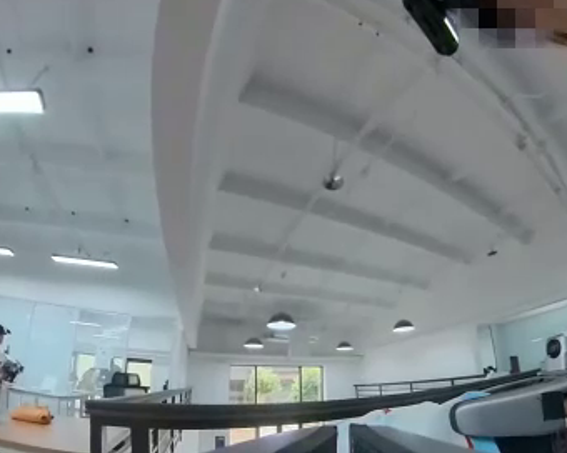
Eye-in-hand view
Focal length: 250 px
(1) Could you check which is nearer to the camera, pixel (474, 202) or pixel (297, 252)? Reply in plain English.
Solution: Pixel (474, 202) and pixel (297, 252) differ in depth, and the closer of them is pixel (474, 202).
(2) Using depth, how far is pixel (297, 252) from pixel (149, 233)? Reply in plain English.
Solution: Going straight from pixel (297, 252) to pixel (149, 233) covers 9.6 feet.
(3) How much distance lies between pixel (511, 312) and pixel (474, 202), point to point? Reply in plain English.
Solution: The vector from pixel (511, 312) to pixel (474, 202) has a length of 9.6 feet.
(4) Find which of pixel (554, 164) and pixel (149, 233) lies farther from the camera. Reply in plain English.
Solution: Of pixel (554, 164) and pixel (149, 233), the camera is farther from pixel (149, 233).
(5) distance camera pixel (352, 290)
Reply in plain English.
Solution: The camera is separated from pixel (352, 290) by 19.7 feet.
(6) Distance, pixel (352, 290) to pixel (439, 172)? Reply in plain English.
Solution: Measured in 3D, the distance from pixel (352, 290) to pixel (439, 172) is 12.3 feet.
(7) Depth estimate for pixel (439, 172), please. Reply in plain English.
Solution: Pixel (439, 172) sits 10.5 feet from the camera.
